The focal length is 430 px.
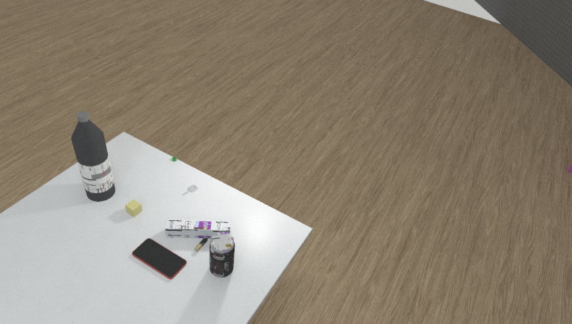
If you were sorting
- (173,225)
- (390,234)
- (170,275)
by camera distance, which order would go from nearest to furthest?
(170,275) < (173,225) < (390,234)

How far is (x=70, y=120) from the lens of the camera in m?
2.643

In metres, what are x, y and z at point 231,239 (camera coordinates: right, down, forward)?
(-0.147, 0.211, 1.177)

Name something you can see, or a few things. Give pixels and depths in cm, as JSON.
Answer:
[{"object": "cube", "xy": [133, 208], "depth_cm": 133.9}, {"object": "box", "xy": [195, 228], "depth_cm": 129.8}, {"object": "phone", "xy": [159, 258], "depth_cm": 124.7}, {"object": "bottle", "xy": [92, 159], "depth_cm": 126.9}]

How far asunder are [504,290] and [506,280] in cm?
6.7

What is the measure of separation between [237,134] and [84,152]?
151.4 centimetres

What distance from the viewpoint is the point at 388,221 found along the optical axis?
2.333 metres

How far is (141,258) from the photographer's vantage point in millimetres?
1242

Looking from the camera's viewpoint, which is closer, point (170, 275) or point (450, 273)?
point (170, 275)

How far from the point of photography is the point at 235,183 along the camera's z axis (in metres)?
2.412

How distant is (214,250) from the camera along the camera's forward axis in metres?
1.156

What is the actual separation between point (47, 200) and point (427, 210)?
1.876 metres

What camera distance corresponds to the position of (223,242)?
116.7 centimetres

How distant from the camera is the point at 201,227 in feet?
4.274

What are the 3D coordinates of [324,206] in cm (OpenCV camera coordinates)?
(20.7, 24.0, 236.3)

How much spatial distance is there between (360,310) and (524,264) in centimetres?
94.7

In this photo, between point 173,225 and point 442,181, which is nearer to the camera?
point 173,225

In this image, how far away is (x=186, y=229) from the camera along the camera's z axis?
1.293 m
